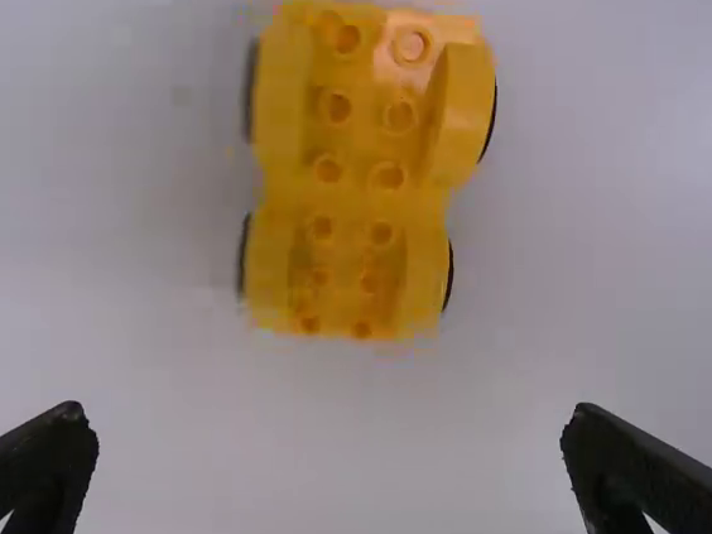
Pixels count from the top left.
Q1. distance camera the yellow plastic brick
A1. That's 12.7 centimeters.

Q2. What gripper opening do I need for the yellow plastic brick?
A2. roughly 5.7 centimeters

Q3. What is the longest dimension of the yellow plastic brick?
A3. 9.1 centimeters or so.

